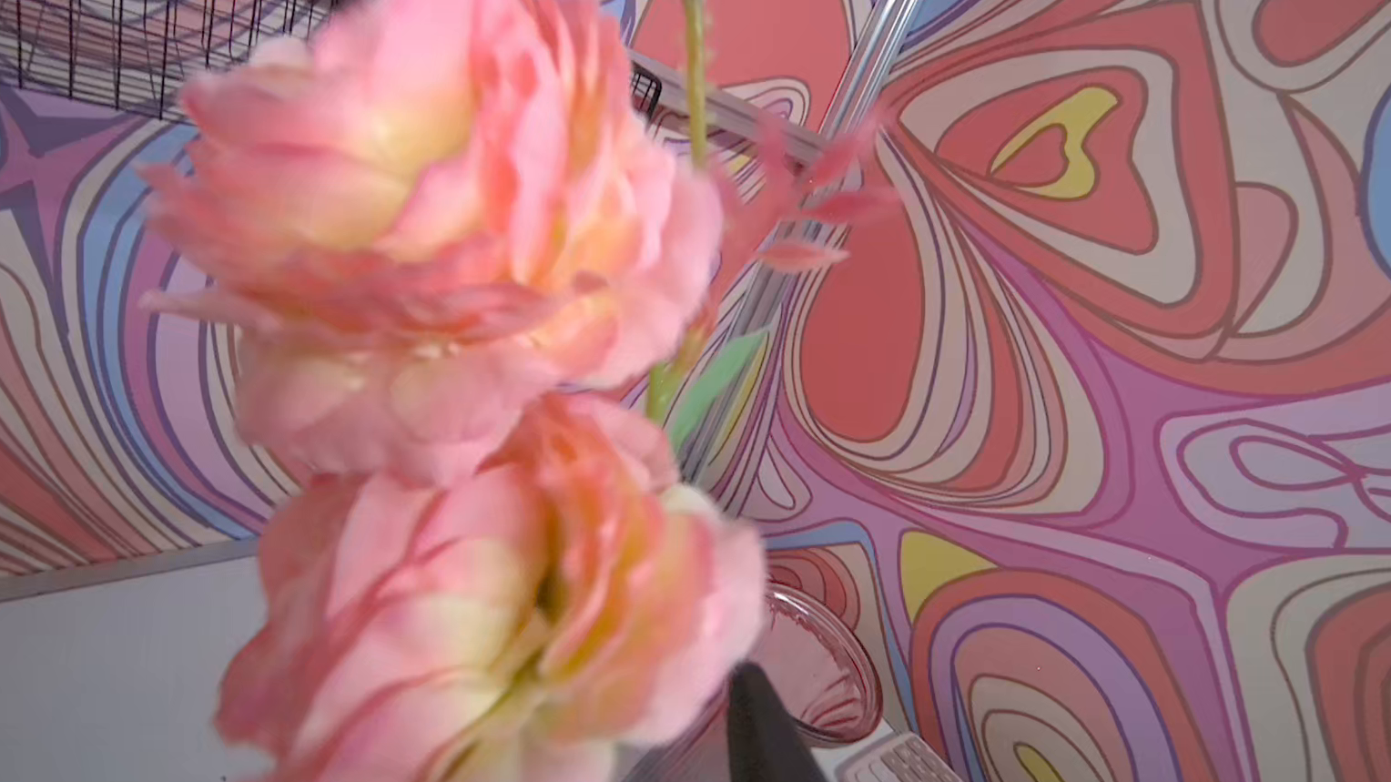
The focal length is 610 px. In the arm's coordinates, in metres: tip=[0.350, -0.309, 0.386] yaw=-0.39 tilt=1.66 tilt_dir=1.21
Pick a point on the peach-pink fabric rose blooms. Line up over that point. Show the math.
Peach-pink fabric rose blooms: at (441, 273)
Where the gripper would land: (635, 709)
Error right in the image ≈ -0.043 m
Error up in the image ≈ -0.001 m
Image right, in the arm's axes = (cos(yaw), sin(yaw)) = (cos(-0.39), sin(-0.39)) = (0.925, -0.380)
Image up, in the arm's axes = (-sin(yaw), cos(yaw)) = (0.380, 0.925)
Move = error right · image right + error up · image up = -0.043 · (0.925, -0.380) + (-0.001) · (0.380, 0.925) = (-0.040, 0.015) m
Target = tip + move = (0.350, -0.309) + (-0.040, 0.015) = (0.310, -0.294) m
Length of the move = √((-0.040)² + 0.015²) = 0.043 m
Lined up before moving (within 0.02 m)? 0.043 ≥ 0.02, so no
